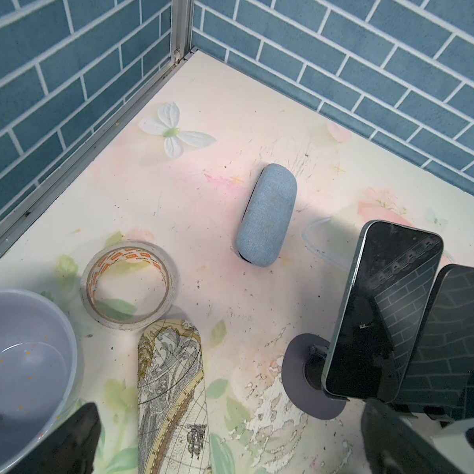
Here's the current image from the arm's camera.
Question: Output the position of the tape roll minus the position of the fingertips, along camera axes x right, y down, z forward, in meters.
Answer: -0.109, -0.058, 0.210

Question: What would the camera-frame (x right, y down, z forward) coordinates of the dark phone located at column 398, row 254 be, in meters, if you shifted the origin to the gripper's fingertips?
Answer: 0.141, -0.055, 0.125

